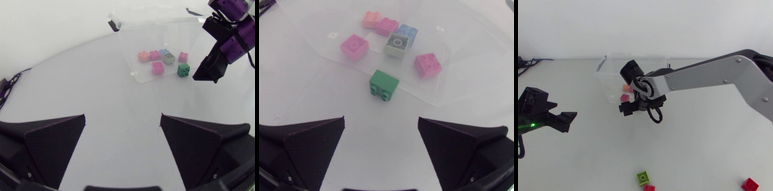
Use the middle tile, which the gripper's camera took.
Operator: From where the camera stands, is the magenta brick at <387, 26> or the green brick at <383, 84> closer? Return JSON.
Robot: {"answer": "green brick"}
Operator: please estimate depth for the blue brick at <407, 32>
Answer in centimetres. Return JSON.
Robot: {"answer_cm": 18.2}
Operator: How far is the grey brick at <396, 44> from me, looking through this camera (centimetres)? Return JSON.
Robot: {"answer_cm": 17.1}
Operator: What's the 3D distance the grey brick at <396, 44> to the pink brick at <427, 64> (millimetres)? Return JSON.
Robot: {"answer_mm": 55}
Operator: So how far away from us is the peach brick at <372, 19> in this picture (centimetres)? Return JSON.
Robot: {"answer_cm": 18.9}
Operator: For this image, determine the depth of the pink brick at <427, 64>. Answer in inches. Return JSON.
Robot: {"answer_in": 6.6}
